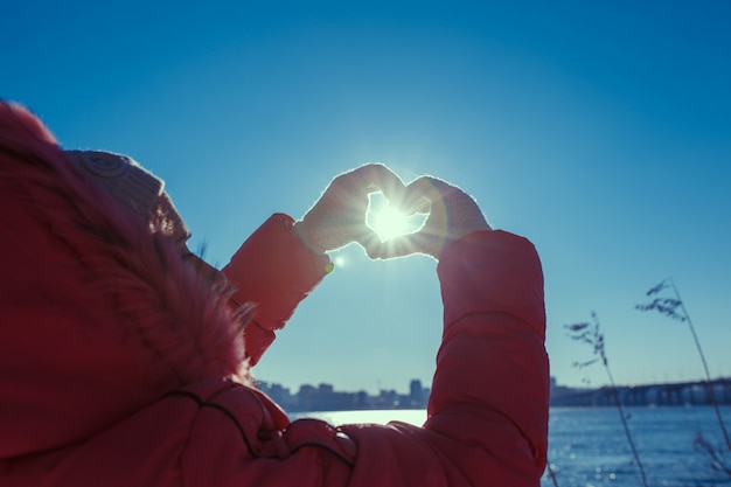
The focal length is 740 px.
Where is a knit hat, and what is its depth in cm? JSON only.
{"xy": [131, 188], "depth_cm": 66.1}
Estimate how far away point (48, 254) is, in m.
0.56
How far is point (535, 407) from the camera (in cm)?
65.1
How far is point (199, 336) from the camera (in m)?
0.62
